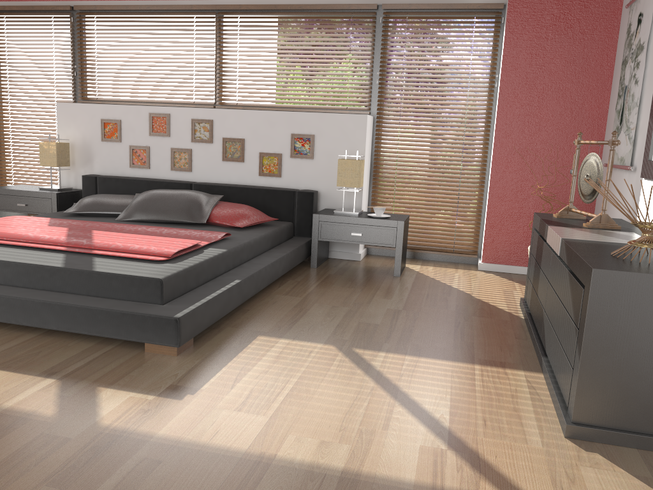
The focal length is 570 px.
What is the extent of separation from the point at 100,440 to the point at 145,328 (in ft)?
2.43

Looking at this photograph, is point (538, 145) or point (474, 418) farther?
point (538, 145)

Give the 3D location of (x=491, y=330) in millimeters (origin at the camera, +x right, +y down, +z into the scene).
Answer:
(908, 469, 3114)

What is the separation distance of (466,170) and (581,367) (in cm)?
302

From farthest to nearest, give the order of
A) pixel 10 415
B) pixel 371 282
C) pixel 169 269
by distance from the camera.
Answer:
pixel 371 282 → pixel 169 269 → pixel 10 415

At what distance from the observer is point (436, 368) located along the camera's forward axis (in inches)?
100.0

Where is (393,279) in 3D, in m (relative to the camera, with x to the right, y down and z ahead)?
(0.49, 0.26, 4.15)

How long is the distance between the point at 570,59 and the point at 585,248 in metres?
2.53

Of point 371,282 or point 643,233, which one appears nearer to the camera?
point 643,233

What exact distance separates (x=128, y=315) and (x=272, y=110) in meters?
2.92

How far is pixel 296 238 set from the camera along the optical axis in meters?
4.60

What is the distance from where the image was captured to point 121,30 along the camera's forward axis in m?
5.22

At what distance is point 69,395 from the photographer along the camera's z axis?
211cm

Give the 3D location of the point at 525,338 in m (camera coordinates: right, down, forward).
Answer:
(1.06, 0.50, 3.00)

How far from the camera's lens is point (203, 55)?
507 centimetres

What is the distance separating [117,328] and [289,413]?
972 millimetres

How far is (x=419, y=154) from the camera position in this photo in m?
4.76

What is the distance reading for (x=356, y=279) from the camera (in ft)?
13.5

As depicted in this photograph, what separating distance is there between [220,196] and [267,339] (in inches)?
76.3

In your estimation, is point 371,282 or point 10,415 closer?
point 10,415

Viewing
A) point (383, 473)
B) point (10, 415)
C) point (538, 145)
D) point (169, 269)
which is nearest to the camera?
point (383, 473)

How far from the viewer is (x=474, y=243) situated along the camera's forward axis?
4800mm

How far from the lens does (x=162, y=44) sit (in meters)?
5.17
